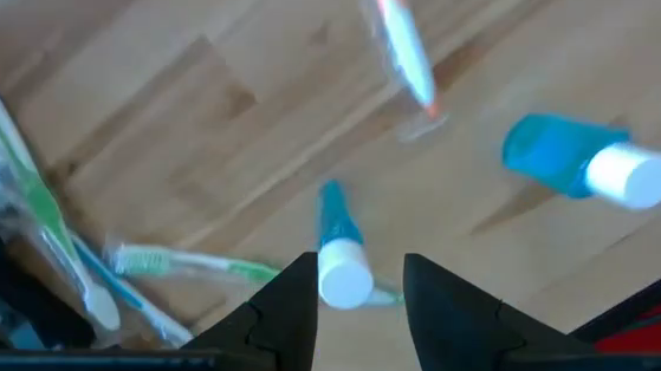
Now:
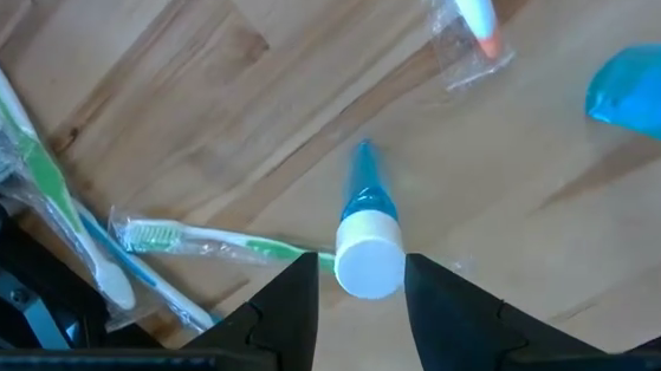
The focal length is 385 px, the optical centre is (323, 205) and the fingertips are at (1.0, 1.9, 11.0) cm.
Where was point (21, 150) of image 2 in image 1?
[22, 183]
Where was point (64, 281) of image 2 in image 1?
[51, 305]
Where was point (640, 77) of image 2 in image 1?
[541, 137]
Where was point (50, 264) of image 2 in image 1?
[38, 288]
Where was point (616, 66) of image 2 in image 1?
[523, 127]
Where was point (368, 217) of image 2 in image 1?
[343, 244]
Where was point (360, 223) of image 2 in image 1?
[338, 249]
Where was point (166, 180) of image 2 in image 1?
[156, 211]
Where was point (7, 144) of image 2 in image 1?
[10, 178]
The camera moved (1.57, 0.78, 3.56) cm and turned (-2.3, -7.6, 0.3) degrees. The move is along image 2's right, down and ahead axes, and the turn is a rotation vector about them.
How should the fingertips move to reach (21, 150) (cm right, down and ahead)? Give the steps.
In image 1: (22, 183)
Lens distortion: small
With the camera's turn undone = (22, 183) rotated by (2.3, 7.6, -0.3) degrees = (96, 171)
Shift in x = 96 − 21 = 75 px
Pixels from centre = 96 − 323 = -227 px
Depth = (focal length × move right − pixels from centre × move ahead) / shift = (385 × 1.57 − (-227) × 3.56) / 75 = (604.45 − (-808.12)) / 75 = 1412.57 / 75 = 18.8 cm
Right of the camera ≈ -15.0 cm
Down from the camera ≈ -2.7 cm
From the fingertips = (right, down, depth) − fingertips = (-15.0, -2.7, 18.8) − (1.0, 1.9, 11.0) = (-16.0, -4.6, 7.8) cm
Between the fingers? no
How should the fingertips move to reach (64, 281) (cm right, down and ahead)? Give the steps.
In image 1: (51, 305)
Lens distortion: small
With the camera's turn undone = (51, 305) rotated by (2.3, 7.6, -0.3) degrees = (124, 283)
Shift in x = 124 − 64 = 60 px
Pixels from centre = 124 − 323 = -199 px
Depth = (focal length × move right − pixels from centre × move ahead) / shift = (385 × 1.57 − (-199) × 3.56) / 60 = (604.45 − (-708.44)) / 60 = 1312.89 / 60 = 21.9 cm
Right of the camera ≈ -15.0 cm
Down from the camera ≈ 4.4 cm
From the fingertips = (right, down, depth) − fingertips = (-15.0, 4.4, 21.9) − (1.0, 1.9, 11.0) = (-16.0, 2.5, 10.9) cm
Between the fingers? no
